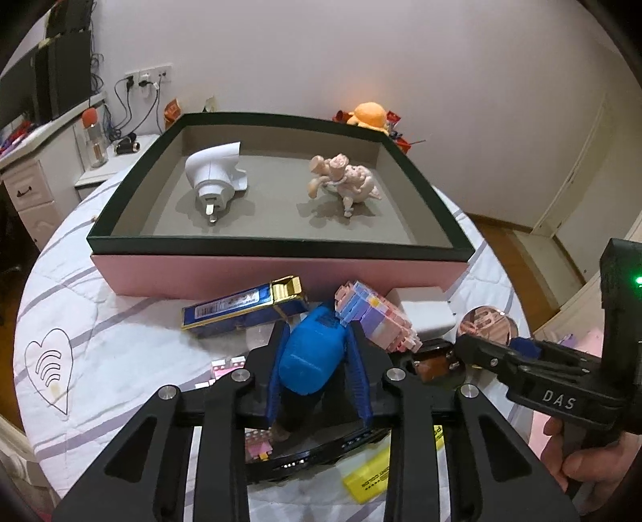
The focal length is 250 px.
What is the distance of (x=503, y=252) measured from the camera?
1643 millimetres

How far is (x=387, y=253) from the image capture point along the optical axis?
15.1cm

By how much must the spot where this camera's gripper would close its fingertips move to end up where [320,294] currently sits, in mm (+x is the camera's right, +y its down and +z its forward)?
(4, -14, 37)

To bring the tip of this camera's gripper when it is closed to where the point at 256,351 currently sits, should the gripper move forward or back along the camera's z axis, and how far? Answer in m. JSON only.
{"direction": "back", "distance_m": 0.039}

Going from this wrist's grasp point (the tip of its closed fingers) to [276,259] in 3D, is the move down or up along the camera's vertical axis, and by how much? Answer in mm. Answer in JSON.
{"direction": "up", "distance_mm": 37}

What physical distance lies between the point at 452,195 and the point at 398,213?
161.3 centimetres

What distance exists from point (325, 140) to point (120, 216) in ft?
0.86

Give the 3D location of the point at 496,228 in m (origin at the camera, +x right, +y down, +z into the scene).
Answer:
(1.739, -0.339, 1.884)

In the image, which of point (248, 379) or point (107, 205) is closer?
point (248, 379)

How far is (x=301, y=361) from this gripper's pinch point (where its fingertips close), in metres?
0.04

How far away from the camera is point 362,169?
23.5 cm

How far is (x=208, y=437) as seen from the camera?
47 millimetres

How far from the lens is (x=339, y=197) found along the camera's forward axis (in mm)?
266

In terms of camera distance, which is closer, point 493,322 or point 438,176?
point 493,322

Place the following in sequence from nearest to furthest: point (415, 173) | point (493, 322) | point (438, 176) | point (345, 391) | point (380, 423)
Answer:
1. point (380, 423)
2. point (345, 391)
3. point (493, 322)
4. point (415, 173)
5. point (438, 176)

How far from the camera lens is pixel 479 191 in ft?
5.02

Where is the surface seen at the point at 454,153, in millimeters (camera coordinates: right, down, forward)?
(867, -690, 1252)

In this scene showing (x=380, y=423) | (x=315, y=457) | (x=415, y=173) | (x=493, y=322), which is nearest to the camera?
(x=380, y=423)

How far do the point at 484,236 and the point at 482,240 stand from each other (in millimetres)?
1859

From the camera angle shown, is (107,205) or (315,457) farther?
(107,205)

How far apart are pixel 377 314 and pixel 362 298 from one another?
12 millimetres

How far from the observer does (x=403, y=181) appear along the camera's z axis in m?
0.27

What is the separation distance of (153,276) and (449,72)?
145.7 centimetres

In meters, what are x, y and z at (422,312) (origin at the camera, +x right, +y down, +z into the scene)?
(0.078, 0.035, 0.165)

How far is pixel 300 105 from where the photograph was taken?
95.6 centimetres

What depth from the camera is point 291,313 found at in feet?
0.46

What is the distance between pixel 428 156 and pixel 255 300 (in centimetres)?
148.7
